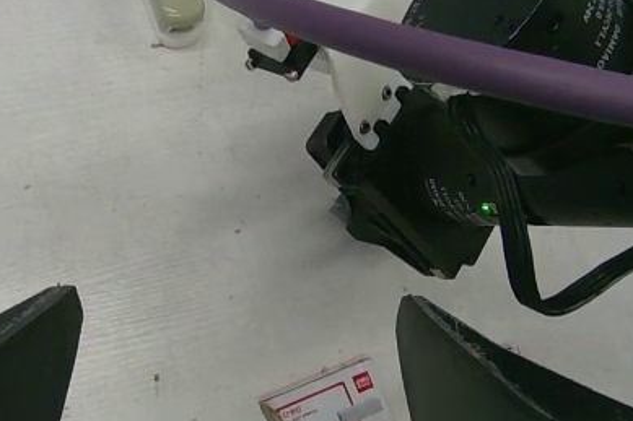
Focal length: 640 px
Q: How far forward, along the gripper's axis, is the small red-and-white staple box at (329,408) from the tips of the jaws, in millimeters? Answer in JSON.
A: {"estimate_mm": 68}
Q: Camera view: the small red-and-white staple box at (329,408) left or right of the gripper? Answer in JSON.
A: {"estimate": "right"}
